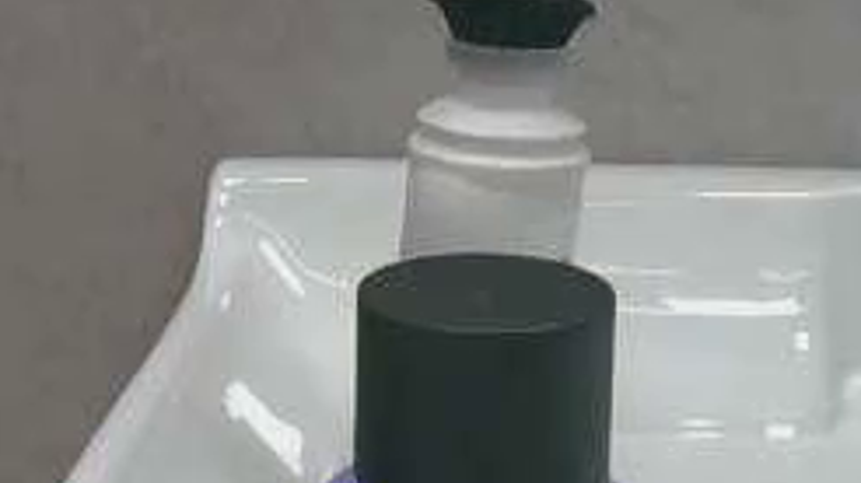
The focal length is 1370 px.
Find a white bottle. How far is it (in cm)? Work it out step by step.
Location: (498, 152)
Edges: (417, 117), (581, 129)
Size in the image = sqrt((581 - 417)^2 + (129 - 117)^2) = 164 px
Real size ≈ 3.5 cm
Distance from the camera = focal length * real size / size in the image = 1370 * 3.5 / 164 = 29.2 cm
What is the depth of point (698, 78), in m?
0.477
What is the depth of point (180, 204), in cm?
50.9
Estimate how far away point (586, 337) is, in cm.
17.1
